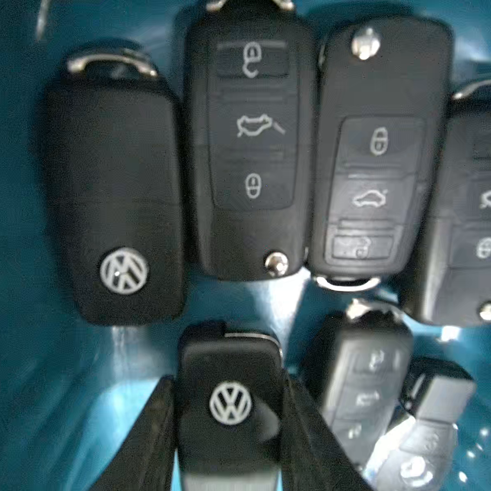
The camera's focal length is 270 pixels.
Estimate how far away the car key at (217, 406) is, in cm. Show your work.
Real size ≈ 3.0 cm
Edges: (176, 406), (281, 406)
Size in pixels = 281 - 176 = 105 px
Depth = focal length * real size / size in pixels = 270 * 3.0 / 105 = 7.7 cm
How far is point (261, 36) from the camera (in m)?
0.06
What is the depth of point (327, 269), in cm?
7.8
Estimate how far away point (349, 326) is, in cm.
8.8
